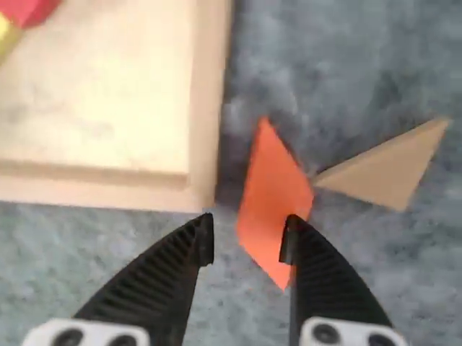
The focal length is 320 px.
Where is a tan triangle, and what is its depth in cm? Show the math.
Position in the image: (386, 173)
Edges: (378, 145), (407, 206)
Size in pixels = sqrt((407 - 378)**2 + (206 - 145)**2) = 68 px
Actual size ~ 2.5 cm
Depth = focal length * actual size / size in pixels = 320 * 2.5 / 68 = 11.8 cm
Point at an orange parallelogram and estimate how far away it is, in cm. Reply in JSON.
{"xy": [273, 194], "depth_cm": 12.0}
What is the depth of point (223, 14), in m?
0.097
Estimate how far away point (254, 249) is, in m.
0.129
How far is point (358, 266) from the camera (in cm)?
14.1
